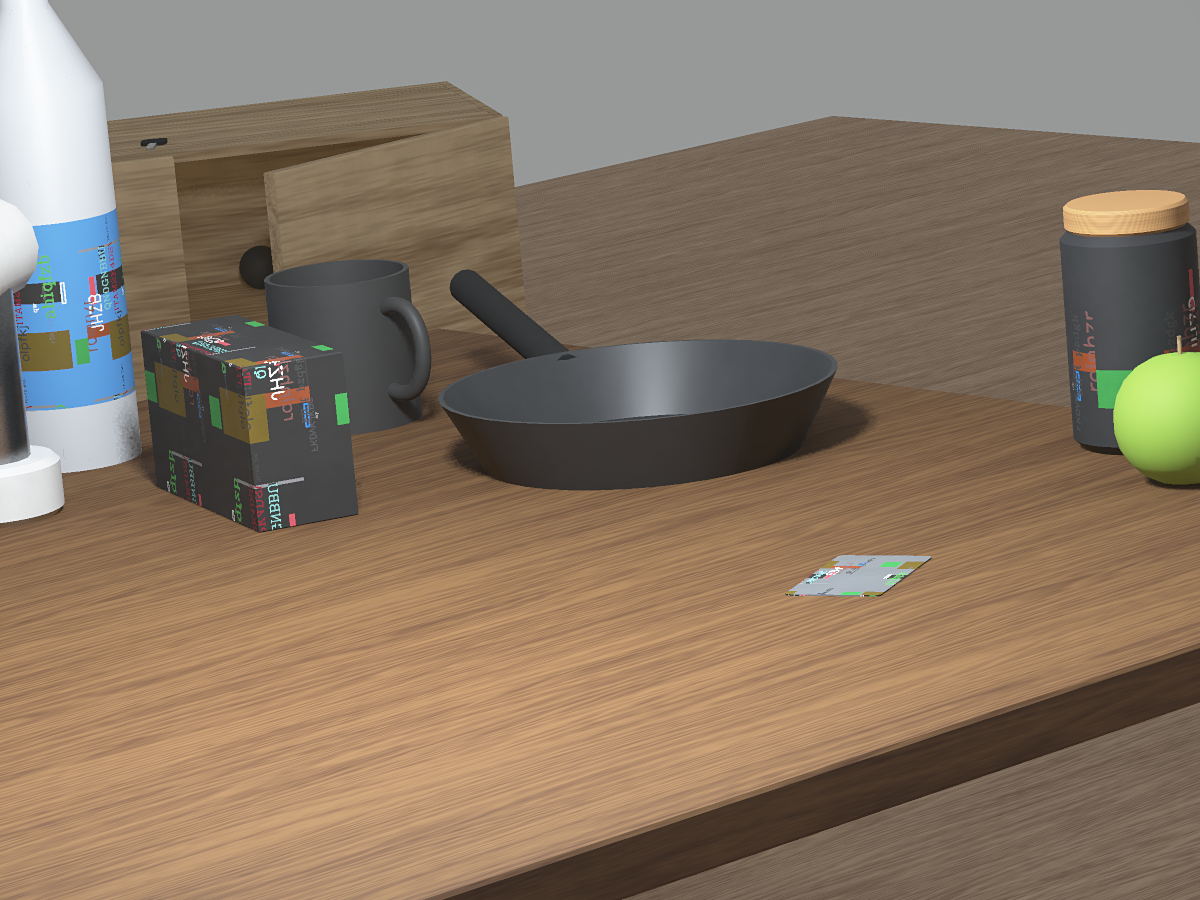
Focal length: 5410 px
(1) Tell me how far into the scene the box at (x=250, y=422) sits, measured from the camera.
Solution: 10.2 feet
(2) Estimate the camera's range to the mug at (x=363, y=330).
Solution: 11.0 feet
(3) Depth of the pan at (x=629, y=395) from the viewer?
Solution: 10.9 feet
